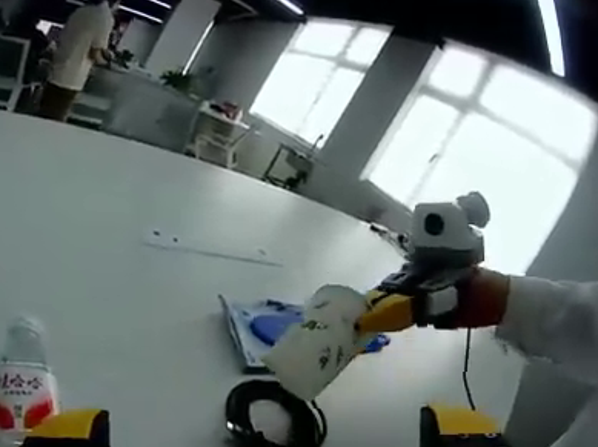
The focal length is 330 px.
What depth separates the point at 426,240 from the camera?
1.016ft

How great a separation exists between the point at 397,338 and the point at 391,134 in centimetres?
266.9

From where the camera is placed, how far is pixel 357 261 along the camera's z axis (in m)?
0.99

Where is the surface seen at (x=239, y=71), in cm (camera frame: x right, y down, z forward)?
(-95.6, -265.8, 510.2)

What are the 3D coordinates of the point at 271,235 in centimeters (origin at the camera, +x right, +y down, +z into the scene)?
(-6.6, 2.9, 77.8)

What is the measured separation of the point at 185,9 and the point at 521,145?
5.44 metres

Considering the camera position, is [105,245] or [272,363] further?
[105,245]

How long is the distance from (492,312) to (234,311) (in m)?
0.32

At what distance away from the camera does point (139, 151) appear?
842mm

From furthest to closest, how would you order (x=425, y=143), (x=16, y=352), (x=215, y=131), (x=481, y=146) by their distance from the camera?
(x=215, y=131) > (x=425, y=143) > (x=481, y=146) > (x=16, y=352)

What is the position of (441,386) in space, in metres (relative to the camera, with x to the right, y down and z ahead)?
(0.303, 0.318, 0.556)

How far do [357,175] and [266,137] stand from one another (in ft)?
5.21

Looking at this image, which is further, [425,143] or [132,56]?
[132,56]

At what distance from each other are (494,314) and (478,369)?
640 millimetres

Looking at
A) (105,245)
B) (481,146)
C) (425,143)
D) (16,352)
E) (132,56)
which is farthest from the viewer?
(132,56)

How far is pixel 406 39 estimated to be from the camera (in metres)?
2.95

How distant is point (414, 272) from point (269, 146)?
3922mm

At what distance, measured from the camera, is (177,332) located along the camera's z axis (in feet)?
1.08

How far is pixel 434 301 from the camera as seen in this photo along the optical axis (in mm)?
252

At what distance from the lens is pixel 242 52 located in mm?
5172

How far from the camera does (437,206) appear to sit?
0.996 ft

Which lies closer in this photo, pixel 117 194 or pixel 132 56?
pixel 117 194

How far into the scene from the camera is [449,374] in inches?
24.74
